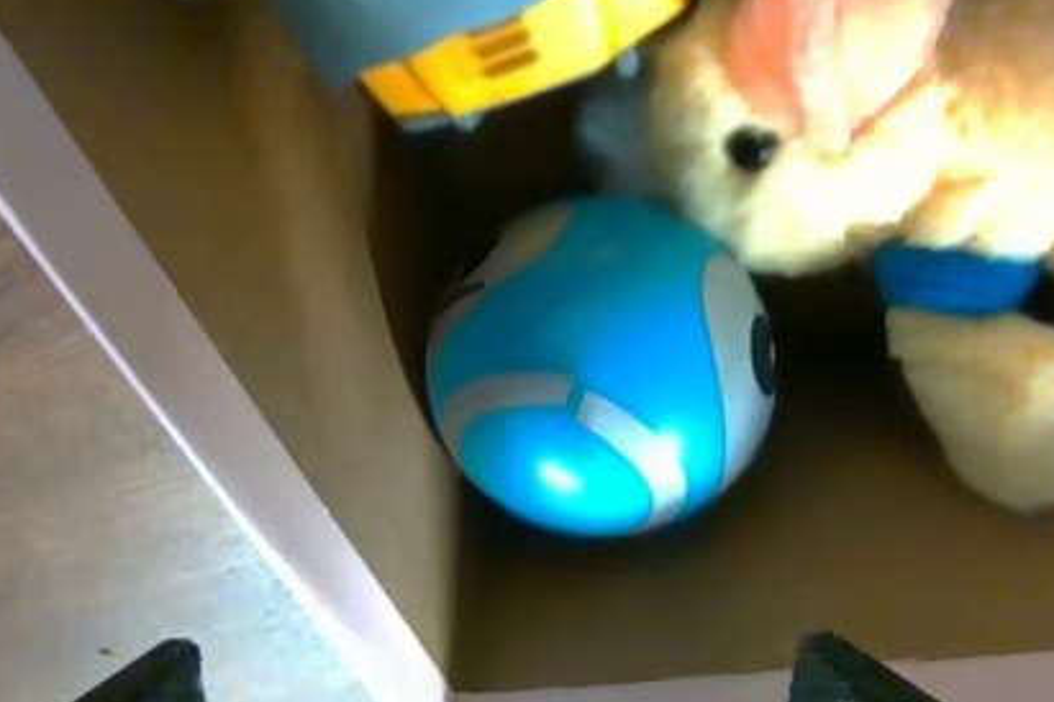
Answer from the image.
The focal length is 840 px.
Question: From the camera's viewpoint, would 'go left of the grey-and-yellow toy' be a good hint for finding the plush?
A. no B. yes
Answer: A. no

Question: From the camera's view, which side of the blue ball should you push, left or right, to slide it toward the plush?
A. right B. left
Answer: B. left

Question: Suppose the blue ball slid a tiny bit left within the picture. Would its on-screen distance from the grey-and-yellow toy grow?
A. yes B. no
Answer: B. no

